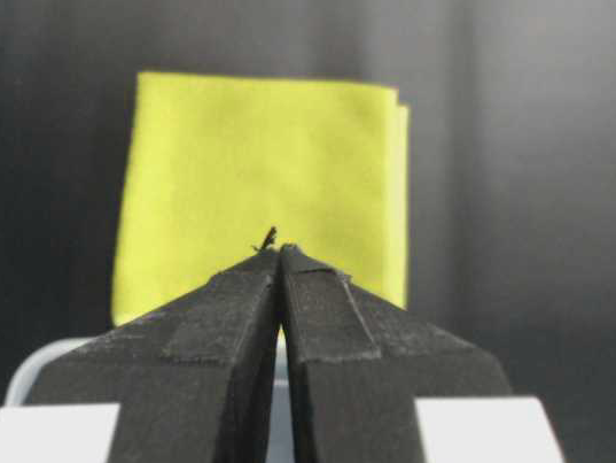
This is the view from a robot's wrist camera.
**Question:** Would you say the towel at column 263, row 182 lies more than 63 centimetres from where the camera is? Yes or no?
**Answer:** no

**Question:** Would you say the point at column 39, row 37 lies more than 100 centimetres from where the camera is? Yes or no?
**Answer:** no

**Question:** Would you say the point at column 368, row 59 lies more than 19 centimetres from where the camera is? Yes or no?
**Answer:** yes

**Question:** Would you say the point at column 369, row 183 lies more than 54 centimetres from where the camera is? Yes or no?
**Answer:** no

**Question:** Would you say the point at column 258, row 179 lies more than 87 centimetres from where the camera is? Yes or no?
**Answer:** no

